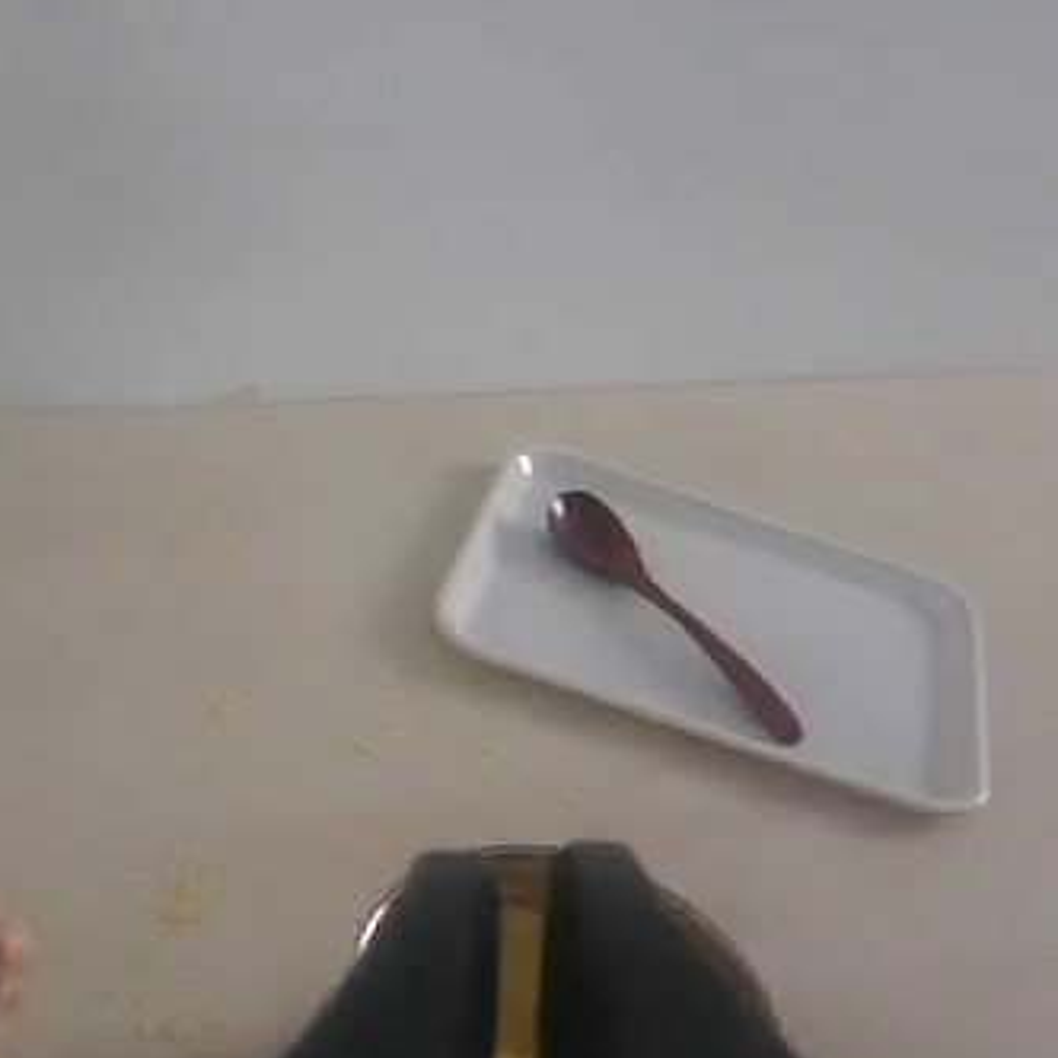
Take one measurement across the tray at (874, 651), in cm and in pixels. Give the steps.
Actual span ~ 26.7 cm
Edge pixels: (469, 536), (984, 715)
Span in pixels = sqrt((984 - 469)**2 + (715 - 536)**2) = 545 px
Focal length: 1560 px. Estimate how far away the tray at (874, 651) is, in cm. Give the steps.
Depth = focal length * actual span / span in pixels = 1560 * 26.7 / 545 = 76.4 cm
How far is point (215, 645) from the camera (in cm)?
67.9
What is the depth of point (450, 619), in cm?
72.6
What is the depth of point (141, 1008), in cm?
52.1
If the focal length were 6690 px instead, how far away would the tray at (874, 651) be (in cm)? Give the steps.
Depth = focal length * actual span / span in pixels = 6690 * 26.7 / 545 = 327.7 cm
